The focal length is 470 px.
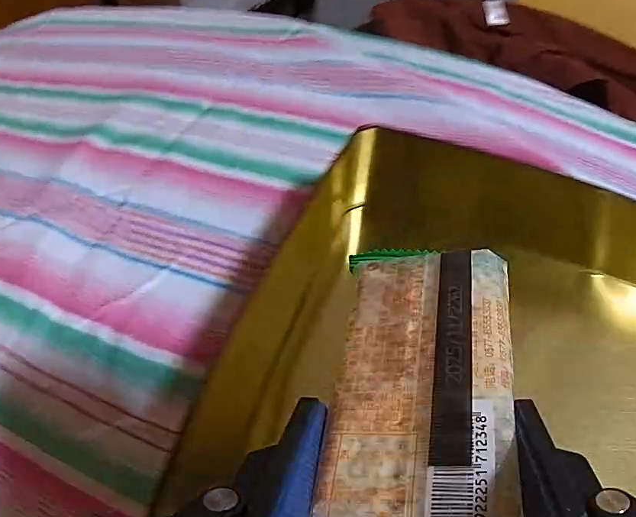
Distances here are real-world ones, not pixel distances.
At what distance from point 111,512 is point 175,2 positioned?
4.530 ft

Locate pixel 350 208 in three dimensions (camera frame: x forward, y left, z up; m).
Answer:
(0.234, -0.016, 0.025)

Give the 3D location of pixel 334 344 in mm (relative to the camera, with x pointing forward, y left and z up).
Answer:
(191, -7, -35)

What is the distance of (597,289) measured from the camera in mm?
213

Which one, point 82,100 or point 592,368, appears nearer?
point 592,368

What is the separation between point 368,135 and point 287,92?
0.452 ft

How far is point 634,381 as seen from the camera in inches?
6.98

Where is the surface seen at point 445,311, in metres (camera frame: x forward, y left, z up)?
(0.121, -0.034, -0.014)

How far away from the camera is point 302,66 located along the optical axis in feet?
1.14

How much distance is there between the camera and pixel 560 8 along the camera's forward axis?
2.319ft

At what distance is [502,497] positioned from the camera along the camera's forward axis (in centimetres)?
8.3

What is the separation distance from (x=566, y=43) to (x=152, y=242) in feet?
2.59

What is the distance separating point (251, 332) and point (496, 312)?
2.98 inches

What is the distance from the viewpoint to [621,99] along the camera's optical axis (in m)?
0.67

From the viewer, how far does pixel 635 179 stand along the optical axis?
0.28m

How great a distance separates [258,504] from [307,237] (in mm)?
116

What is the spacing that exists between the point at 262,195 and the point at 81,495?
0.17m

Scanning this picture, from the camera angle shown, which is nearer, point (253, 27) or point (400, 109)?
point (400, 109)

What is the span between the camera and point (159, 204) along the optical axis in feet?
0.81

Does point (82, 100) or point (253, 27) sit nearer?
point (82, 100)

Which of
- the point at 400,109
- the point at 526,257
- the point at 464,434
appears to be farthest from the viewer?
the point at 400,109

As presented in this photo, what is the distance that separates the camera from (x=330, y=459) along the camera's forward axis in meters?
0.10

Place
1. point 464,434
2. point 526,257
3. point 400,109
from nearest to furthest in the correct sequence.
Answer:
point 464,434
point 526,257
point 400,109
